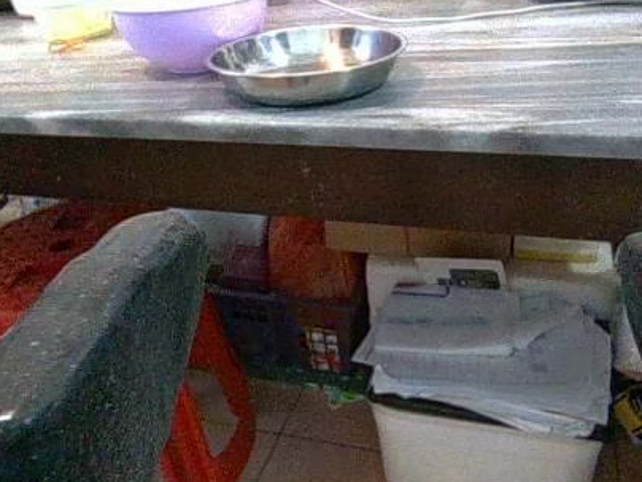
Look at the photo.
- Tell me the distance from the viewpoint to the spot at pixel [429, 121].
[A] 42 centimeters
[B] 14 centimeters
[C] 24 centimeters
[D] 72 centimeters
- A
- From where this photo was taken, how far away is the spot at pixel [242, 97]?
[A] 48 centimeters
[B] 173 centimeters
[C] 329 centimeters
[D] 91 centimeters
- A
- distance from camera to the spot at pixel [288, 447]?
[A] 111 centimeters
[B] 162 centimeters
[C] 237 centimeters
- A
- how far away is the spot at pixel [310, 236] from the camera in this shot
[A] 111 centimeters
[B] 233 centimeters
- A
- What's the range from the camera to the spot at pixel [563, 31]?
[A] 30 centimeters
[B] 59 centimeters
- B
